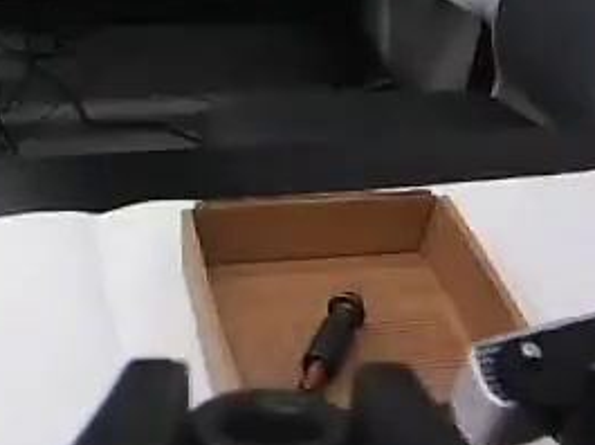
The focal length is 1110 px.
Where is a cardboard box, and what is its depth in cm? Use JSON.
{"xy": [268, 259], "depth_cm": 62.5}
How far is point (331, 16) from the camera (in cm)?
245.3
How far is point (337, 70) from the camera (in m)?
2.323
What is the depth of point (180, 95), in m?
2.179
